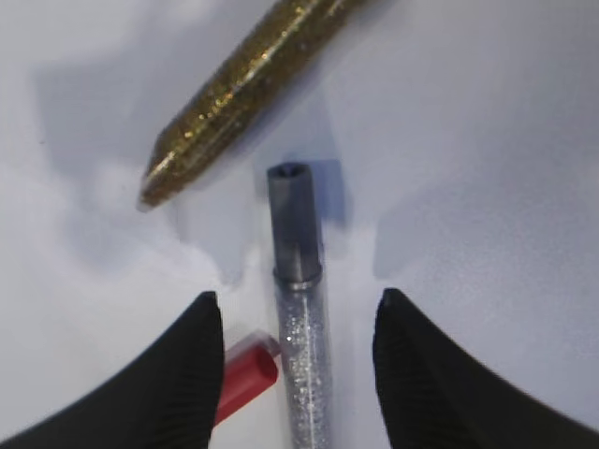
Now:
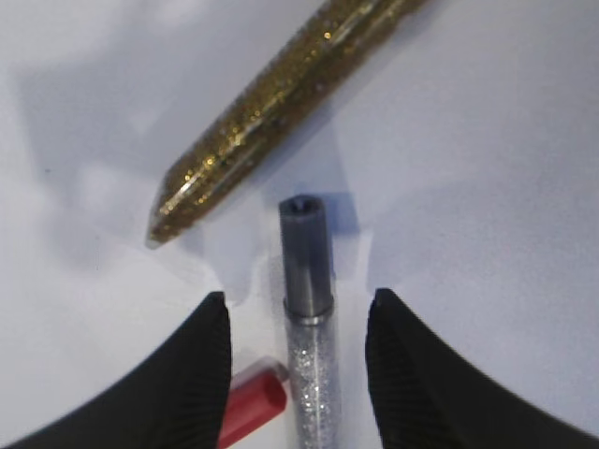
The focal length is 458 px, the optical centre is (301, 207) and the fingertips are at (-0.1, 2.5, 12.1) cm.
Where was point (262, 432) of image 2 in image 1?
[255, 405]
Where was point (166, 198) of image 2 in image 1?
[156, 161]
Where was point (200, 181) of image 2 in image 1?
[190, 141]
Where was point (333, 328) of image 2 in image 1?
[322, 296]
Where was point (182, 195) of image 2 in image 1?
[172, 157]
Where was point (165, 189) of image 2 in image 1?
[156, 152]
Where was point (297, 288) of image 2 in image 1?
[285, 253]
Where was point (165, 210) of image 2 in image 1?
[155, 173]
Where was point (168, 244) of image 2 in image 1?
[159, 209]
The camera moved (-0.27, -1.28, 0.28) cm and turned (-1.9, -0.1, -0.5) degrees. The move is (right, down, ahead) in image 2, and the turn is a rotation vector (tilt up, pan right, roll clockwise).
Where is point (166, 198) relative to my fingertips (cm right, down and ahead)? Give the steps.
Match in image 1: (156, 161)
Lens distortion: small
Corrected for the turn = (156, 161) rotated by (1.9, 0.1, 0.5) degrees = (157, 144)
Shift in y = 144 - 198 = -54 px
Pixels from centre = 144 - 207 = -63 px
Depth = (focal length × move down - pixels from centre × move ahead) / shift = (458 × (-1.28) - (-63) × 0.28) / (-54) = (-586.24 - (-17.64)) / (-54) = -568.6 / (-54) = 10.5 cm
Right of the camera = (x - centre x) × depth / focal length = (166 - 301) × 10.5 / 458 = -3.1 cm
Down from the camera = (y - centre y) × depth / focal length = (198 - 207) × 10.5 / 458 = -0.2 cm
Offset = (right, down, depth) - fingertips = (-3.1, -0.2, 10.5) - (-0.1, 2.5, 12.1) = (-3.0, -2.7, -1.6) cm
Would closing now pinch that exact spot? no
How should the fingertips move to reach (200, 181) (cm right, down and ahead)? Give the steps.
Match in image 1: (190, 141)
Lens distortion: small
Corrected for the turn = (190, 141) rotated by (1.9, 0.1, 0.5) degrees = (191, 124)
Shift in y = 124 - 181 = -57 px
Pixels from centre = 124 - 207 = -83 px
Depth = (focal length × move down - pixels from centre × move ahead) / shift = (458 × (-1.28) - (-83) × 0.28) / (-57) = (-586.24 - (-23.24)) / (-57) = -563 / (-57) = 9.9 cm
Right of the camera = (x - centre x) × depth / focal length = (200 - 301) × 9.9 / 458 = -2.2 cm
Down from the camera = (y - centre y) × depth / focal length = (181 - 207) × 9.9 / 458 = -0.6 cm
Offset = (right, down, depth) - fingertips = (-2.2, -0.6, 9.9) - (-0.1, 2.5, 12.1) = (-2.1, -3.1, -2.2) cm
Would closing now pinch that exact spot? no
